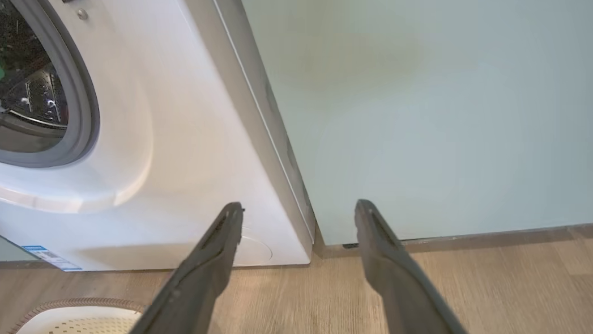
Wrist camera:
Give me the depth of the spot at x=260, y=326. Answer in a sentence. The estimated depth of the spot at x=260, y=326 from the camera is 0.463 m.
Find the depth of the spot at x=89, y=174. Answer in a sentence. From where the picture was taken, the spot at x=89, y=174 is about 0.380 m away.
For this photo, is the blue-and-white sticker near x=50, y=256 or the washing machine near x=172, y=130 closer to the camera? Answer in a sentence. Looking at the blue-and-white sticker near x=50, y=256 and the washing machine near x=172, y=130, the camera sits closer to the washing machine.
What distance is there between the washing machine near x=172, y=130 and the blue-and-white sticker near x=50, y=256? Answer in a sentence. In the real scene, the washing machine near x=172, y=130 and the blue-and-white sticker near x=50, y=256 are separated by 0.558 m, point to point.
